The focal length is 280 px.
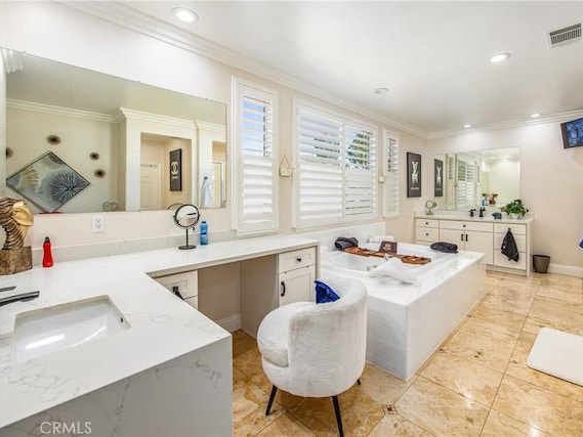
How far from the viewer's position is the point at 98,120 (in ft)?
5.96

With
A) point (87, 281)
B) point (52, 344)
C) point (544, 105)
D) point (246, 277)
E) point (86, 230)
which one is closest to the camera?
point (52, 344)

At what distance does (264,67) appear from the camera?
8.81 ft

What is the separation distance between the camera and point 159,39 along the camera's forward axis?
2061mm

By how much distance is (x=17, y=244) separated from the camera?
1.43m

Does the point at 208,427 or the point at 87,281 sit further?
the point at 87,281

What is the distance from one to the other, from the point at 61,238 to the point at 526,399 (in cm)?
308

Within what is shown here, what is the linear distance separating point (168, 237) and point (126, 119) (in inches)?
35.4

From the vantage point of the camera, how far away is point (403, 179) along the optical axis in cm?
501

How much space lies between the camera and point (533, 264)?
475cm

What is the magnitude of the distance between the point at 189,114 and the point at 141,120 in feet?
1.24

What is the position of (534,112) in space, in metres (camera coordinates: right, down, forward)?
(3.55, -1.57, 4.32)

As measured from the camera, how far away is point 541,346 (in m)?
2.47

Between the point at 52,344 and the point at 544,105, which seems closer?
the point at 52,344

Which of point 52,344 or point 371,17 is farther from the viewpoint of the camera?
point 371,17

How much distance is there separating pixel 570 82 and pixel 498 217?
89.1 inches

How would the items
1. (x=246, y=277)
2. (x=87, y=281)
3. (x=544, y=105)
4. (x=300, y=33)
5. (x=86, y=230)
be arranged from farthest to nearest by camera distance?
(x=544, y=105)
(x=246, y=277)
(x=300, y=33)
(x=86, y=230)
(x=87, y=281)

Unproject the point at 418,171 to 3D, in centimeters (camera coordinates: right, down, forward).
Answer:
(236, -88, 541)

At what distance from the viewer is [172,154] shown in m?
2.17

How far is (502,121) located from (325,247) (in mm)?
3880

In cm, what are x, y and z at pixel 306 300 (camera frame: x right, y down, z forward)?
(12, 71, 245)

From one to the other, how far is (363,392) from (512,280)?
3.71m

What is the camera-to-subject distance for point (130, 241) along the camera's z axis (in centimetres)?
196
